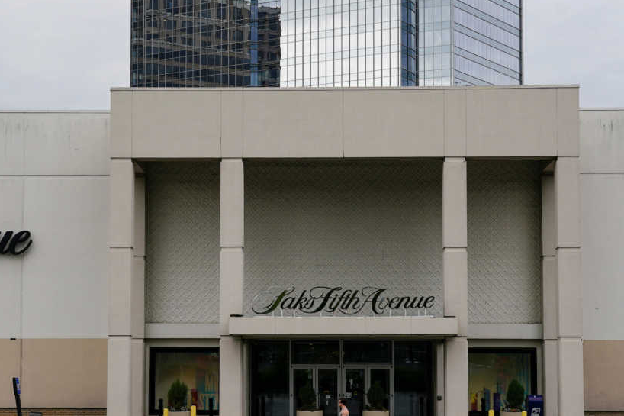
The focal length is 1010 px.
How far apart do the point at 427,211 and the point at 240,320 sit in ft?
28.2

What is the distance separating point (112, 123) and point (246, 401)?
11.1 meters

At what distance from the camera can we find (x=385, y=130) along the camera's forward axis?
112 ft

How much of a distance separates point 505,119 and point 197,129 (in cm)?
1029

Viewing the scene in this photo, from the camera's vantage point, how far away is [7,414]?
117ft

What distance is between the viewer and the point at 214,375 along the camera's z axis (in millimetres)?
37387

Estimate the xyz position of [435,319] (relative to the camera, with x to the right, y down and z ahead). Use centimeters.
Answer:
(402, 364, 3307)

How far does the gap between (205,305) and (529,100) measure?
13523 mm

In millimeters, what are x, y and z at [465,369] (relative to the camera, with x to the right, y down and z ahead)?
(5053, 5294, 33255)

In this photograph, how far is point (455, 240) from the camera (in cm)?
3369

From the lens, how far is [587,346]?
3612cm

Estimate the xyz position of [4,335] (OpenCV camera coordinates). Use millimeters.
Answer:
(-11086, 4596, 36116)

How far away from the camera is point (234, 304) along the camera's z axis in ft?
110

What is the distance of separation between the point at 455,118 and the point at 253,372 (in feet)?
39.4

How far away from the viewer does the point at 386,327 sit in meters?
33.1

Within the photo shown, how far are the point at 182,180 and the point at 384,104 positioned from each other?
8209 mm

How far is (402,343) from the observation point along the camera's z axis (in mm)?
37690

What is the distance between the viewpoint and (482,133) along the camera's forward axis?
34.0m
